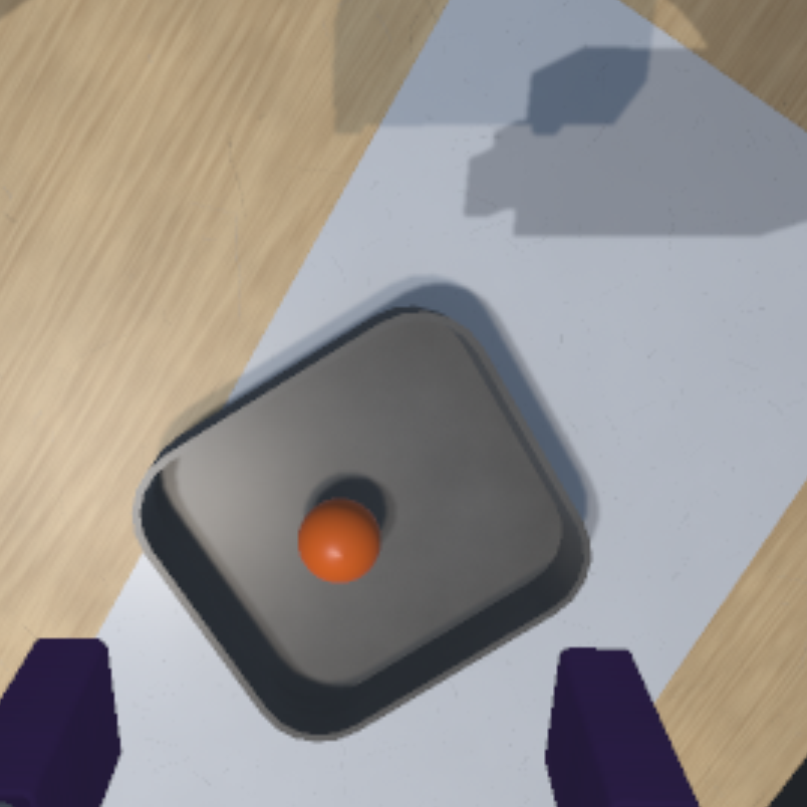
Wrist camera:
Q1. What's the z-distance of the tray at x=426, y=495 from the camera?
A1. ~42.8 centimetres.

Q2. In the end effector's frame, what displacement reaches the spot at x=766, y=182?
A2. Right 20.9 centimetres; up 4.0 centimetres; forward 33.1 centimetres.

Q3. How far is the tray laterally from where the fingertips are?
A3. Right 3.4 centimetres.

